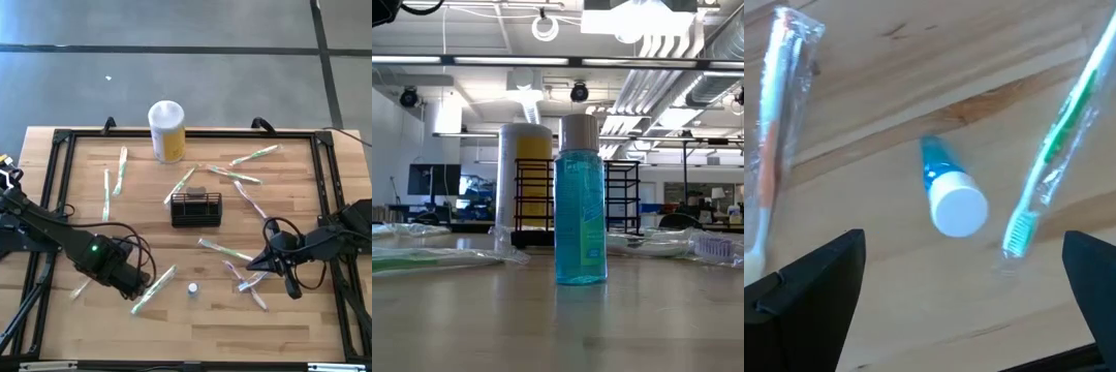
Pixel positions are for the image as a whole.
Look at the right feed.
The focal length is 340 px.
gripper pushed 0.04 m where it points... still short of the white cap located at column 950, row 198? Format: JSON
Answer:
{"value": false}
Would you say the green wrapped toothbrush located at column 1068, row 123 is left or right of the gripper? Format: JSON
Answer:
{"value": "right"}
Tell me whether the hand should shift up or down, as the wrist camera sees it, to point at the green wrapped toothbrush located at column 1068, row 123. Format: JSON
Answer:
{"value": "up"}
